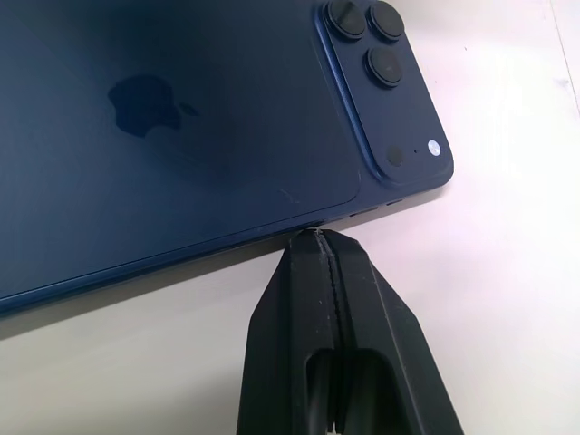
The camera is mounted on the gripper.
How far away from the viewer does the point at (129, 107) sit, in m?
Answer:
0.085 meters
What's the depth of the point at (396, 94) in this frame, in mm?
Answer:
126 millimeters
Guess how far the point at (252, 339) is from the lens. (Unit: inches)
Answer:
2.5 inches
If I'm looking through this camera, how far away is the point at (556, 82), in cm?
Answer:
21.5 centimeters
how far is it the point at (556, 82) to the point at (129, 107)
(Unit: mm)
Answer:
249 millimeters
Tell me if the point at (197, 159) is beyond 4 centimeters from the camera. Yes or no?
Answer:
yes
